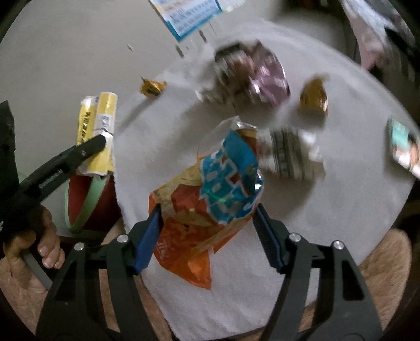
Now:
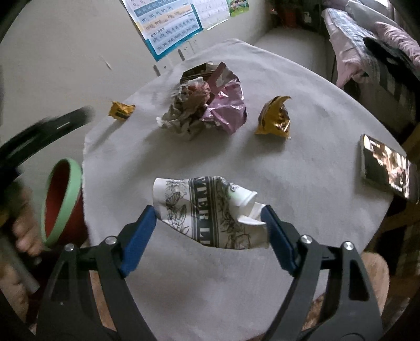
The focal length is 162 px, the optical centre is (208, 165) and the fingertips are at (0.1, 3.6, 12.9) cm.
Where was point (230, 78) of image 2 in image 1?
[269, 56]
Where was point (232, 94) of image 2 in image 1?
[273, 71]
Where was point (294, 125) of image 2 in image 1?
[332, 104]
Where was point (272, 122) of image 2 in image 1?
[314, 100]
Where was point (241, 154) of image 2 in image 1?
[286, 128]
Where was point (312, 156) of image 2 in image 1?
[348, 133]
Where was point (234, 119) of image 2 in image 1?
[279, 94]
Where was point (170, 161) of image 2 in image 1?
[214, 134]
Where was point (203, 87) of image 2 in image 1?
[249, 63]
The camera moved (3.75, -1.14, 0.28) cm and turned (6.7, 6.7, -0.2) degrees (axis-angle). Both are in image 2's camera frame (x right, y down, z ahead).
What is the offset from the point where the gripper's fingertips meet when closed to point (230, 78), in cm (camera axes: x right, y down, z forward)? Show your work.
Same point in image 1: (269, 56)
Lens distortion: too large to triangulate
Depth ~ 23.5 cm
Right of the camera ~ 3.5 cm
Down from the camera ~ -14.2 cm
From the fingertips = (right, down, depth) - fingertips = (3.5, -14.2, 23.5) - (0.1, 3.6, 12.9) = (3.4, -17.8, 10.6) cm
Between the fingers? no
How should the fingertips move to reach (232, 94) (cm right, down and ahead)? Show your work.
Same point in image 1: (273, 71)
Lens distortion: too large to triangulate
Depth ~ 21.2 cm
Right of the camera ~ 3.3 cm
Down from the camera ~ -10.0 cm
From the fingertips = (right, down, depth) - fingertips = (3.3, -10.0, 21.2) - (0.1, 3.6, 12.9) = (3.2, -13.6, 8.3) cm
Between the fingers? no
